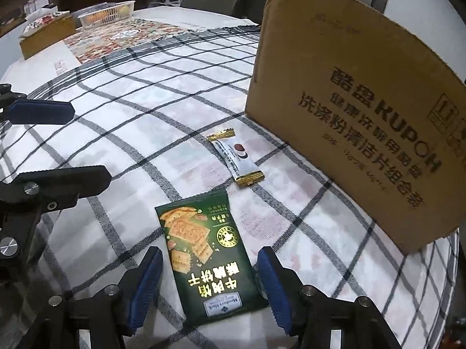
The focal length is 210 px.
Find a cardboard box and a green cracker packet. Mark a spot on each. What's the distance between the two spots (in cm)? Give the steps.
Cardboard box: at (344, 85), depth ≈ 10.4 cm
Green cracker packet: at (211, 267), depth ≈ 11.6 cm
Gap in the image plane ≈ 15.0 cm
Depth gap = 11.6 − 10.4 = 1.2 cm
Distance = √(gap in the image plane² + depth gap²) = √(15.0² + 1.2²) = 15.0 cm
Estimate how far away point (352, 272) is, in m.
0.126
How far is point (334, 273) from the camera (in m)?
0.126
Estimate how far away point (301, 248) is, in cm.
13.6
